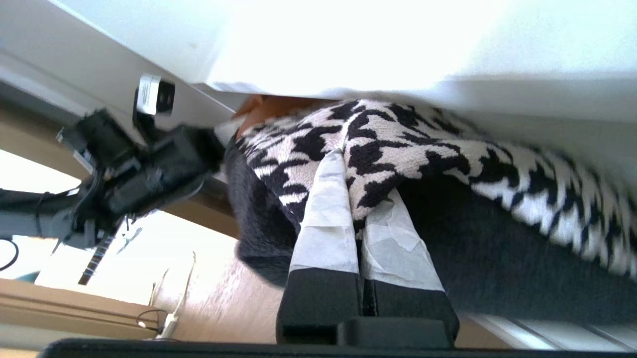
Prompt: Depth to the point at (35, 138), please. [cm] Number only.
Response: 53.8

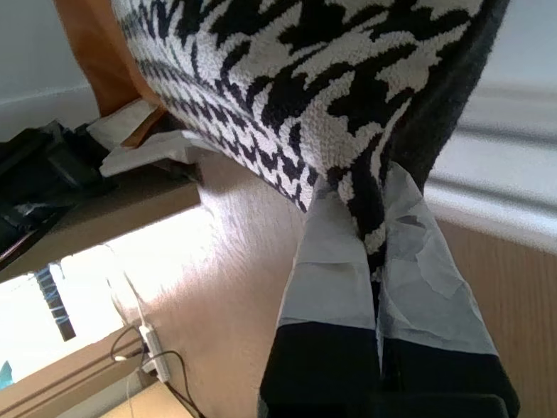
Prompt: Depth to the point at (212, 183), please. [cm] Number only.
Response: 77.9

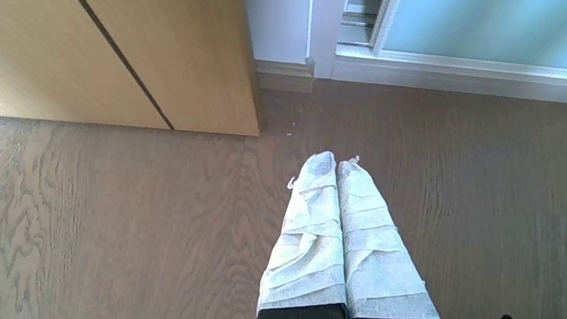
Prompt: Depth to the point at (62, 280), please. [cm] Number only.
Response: 68.4

